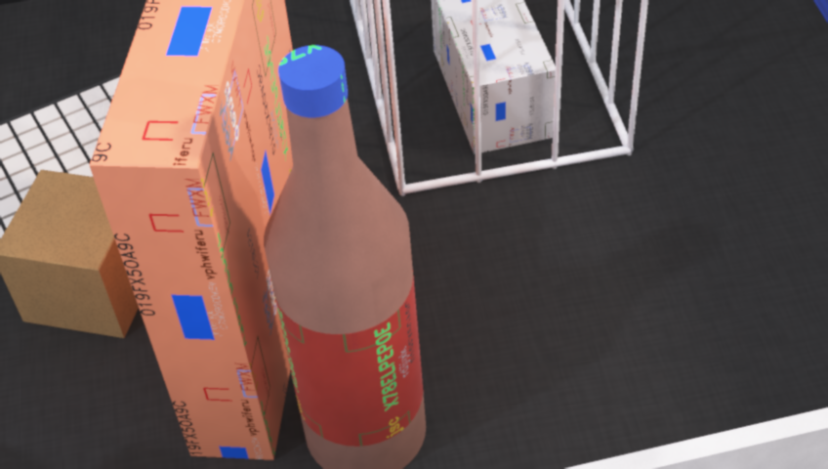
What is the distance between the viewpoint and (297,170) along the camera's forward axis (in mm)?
620

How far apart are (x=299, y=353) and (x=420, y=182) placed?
10.45 inches

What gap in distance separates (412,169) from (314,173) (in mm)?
345

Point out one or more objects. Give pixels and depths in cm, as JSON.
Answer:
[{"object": "box", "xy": [503, 70], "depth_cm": 91.7}]

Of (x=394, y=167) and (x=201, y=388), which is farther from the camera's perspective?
(x=394, y=167)

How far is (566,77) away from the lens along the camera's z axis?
101.0cm

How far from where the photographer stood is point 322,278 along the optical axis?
0.64 metres

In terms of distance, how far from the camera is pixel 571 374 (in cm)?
82.7

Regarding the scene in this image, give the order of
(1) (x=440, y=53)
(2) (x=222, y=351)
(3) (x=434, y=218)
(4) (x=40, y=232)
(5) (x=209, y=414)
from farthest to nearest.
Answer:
(1) (x=440, y=53) → (3) (x=434, y=218) → (4) (x=40, y=232) → (5) (x=209, y=414) → (2) (x=222, y=351)

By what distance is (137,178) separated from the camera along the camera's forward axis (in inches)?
23.99

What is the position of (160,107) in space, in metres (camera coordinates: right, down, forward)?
(-0.124, -0.062, 0.628)

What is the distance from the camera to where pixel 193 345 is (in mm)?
710

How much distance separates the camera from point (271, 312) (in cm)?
77.6

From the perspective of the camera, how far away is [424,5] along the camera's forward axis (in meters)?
1.08

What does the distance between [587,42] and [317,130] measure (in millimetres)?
483

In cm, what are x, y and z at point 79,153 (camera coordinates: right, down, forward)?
(-24.9, -6.0, 95.9)

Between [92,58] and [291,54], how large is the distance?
516 mm

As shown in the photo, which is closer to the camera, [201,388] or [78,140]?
[201,388]
